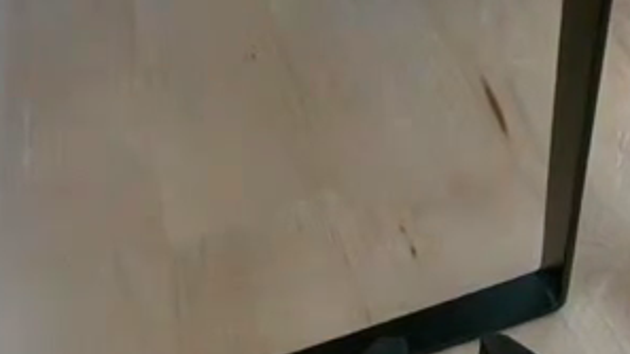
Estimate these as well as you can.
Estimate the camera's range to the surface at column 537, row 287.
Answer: About 15.4cm from the camera.
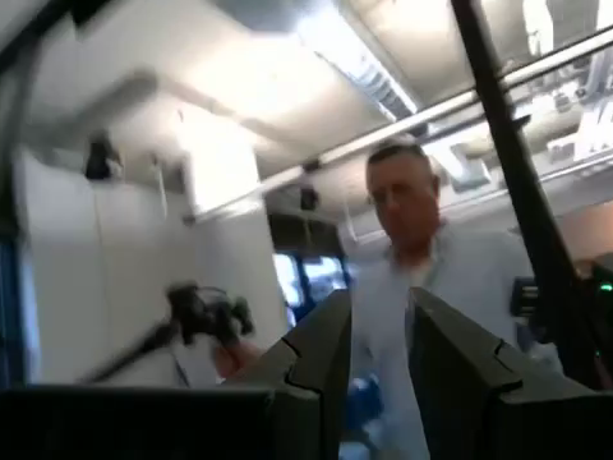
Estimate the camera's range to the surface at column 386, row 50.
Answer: About 218.5cm from the camera.
